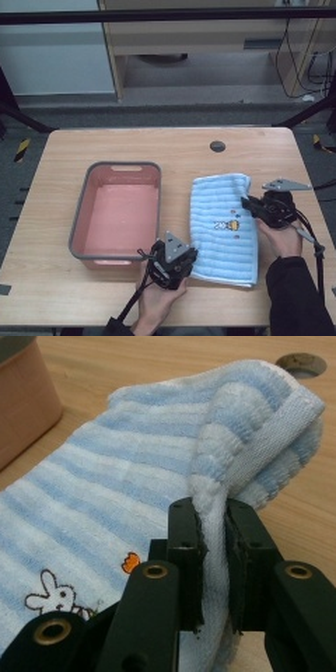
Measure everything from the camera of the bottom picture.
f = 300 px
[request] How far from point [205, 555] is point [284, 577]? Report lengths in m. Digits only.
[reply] 0.027
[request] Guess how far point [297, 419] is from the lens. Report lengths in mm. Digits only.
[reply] 95
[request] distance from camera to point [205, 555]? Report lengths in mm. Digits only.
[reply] 88
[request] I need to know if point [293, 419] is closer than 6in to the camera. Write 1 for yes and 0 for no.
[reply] 1
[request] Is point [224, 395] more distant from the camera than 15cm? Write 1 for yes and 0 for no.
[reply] 0
